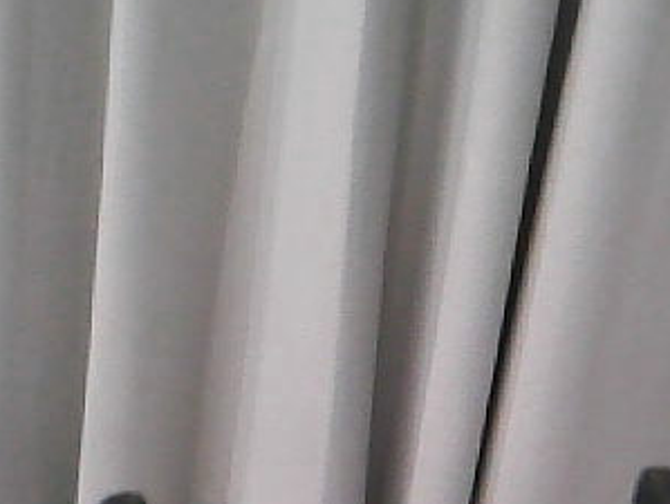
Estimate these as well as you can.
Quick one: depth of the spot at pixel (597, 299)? ~61.2 cm
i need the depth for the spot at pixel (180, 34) ~64.7 cm
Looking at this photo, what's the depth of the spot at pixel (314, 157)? ~62.8 cm
